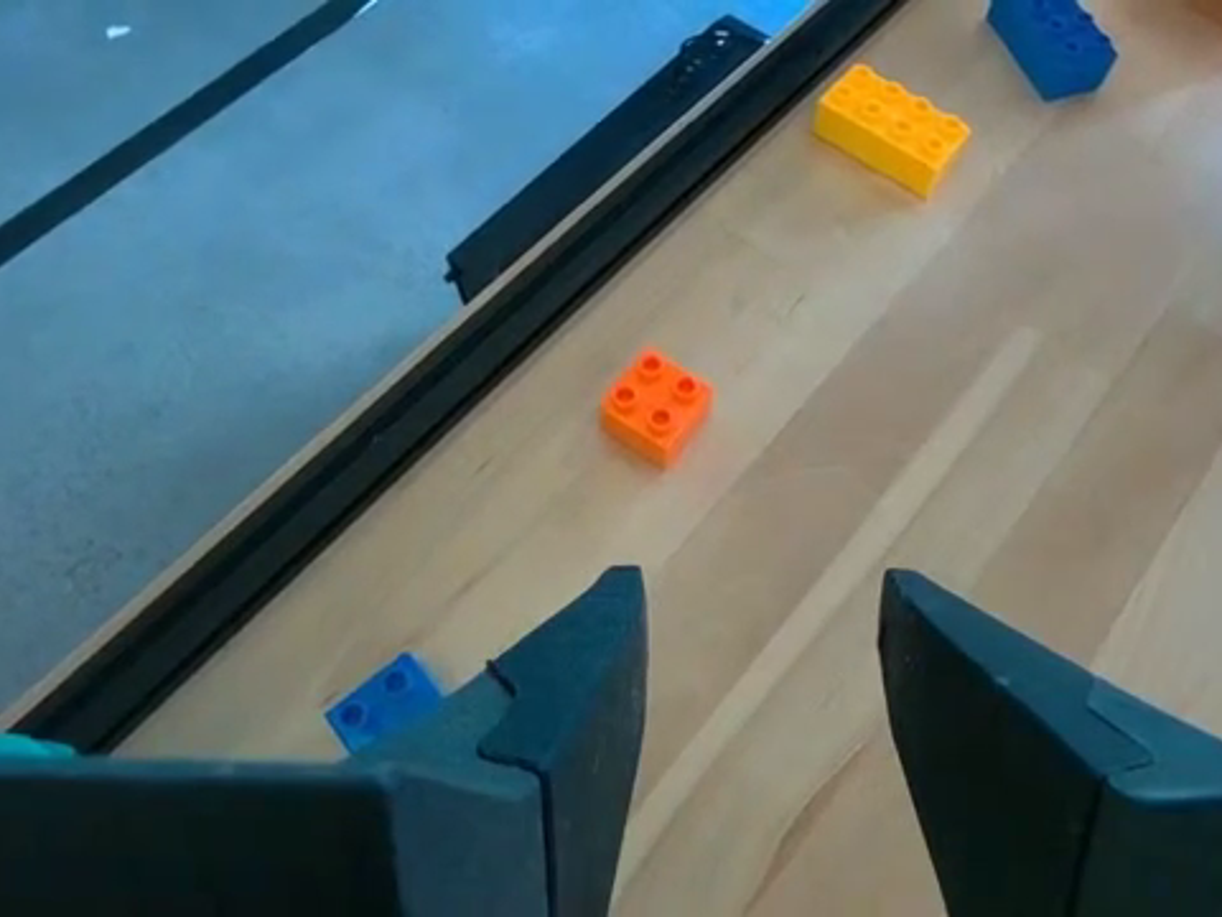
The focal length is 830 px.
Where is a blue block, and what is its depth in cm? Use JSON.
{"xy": [390, 701], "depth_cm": 26.4}
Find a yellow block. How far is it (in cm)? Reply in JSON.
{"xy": [877, 123], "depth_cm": 37.6}
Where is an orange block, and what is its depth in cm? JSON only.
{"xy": [658, 403], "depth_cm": 31.4}
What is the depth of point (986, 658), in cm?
7.9
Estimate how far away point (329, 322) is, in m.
1.347
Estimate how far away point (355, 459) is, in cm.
30.5
